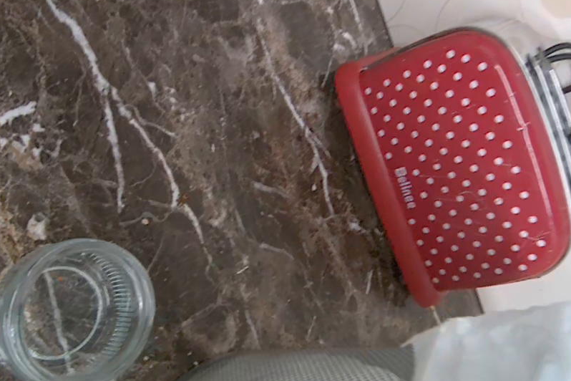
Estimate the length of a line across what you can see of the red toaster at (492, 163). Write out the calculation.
Physical size ≈ 23.8 cm
Endpoints: (449, 31), (529, 277)
Size in pixels = √((529 - 449)² + (277 - 31)²) = 259 px
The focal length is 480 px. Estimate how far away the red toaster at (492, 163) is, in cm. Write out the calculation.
Depth = focal length × physical size / size in pixels = 480 × 23.8 / 259 = 44.1 cm
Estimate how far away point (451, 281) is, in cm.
52.0
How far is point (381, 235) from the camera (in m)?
0.56
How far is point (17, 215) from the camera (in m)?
0.31
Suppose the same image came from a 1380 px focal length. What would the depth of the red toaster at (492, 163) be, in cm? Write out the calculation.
Depth = focal length × physical size / size in pixels = 1380 × 23.8 / 259 = 126.8 cm
